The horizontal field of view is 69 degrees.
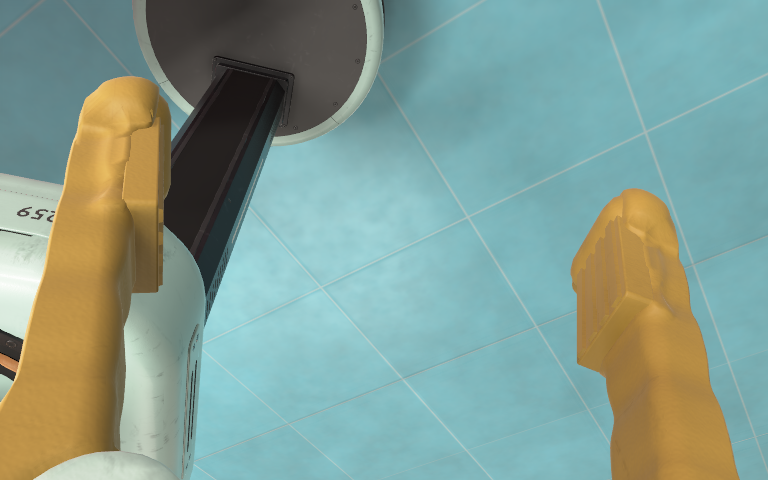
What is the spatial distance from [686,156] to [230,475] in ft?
6.093

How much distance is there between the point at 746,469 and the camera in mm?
2065

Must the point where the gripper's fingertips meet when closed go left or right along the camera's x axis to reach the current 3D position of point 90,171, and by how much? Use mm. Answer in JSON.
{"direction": "left", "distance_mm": 53}

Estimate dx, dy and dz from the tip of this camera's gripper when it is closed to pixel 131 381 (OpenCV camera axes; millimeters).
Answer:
(-121, 80, 130)

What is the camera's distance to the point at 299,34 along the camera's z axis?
3.093 ft

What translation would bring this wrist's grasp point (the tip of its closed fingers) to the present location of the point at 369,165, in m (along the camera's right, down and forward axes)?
(-0.036, -0.163, 1.182)

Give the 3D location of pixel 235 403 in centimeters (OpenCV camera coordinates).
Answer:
(-49.1, 54.1, 184.5)

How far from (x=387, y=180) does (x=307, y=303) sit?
0.460 m

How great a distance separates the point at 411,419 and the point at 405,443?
0.456ft

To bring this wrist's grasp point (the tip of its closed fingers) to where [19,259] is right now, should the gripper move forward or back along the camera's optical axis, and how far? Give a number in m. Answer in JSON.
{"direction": "forward", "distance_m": 0.101}

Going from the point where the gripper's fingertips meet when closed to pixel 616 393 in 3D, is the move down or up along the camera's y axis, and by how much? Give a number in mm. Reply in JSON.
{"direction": "down", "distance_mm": 42}

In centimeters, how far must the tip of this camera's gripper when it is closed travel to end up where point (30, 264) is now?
18.3

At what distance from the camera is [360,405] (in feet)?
6.068

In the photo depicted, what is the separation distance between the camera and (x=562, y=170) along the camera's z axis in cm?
132.4

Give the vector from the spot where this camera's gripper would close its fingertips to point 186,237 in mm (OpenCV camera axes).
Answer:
(-209, 10, 451)

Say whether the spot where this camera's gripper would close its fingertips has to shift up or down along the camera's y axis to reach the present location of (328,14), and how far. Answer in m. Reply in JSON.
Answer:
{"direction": "up", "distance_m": 0.360}

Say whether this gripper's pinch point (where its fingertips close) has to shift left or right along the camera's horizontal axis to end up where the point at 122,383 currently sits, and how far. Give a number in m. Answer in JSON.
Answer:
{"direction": "left", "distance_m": 0.039}

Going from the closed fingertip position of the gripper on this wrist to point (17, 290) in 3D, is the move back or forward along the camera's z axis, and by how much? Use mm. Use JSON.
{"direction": "forward", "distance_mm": 98}

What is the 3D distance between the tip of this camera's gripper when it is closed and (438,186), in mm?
1228

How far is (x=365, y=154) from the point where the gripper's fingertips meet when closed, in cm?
118.1
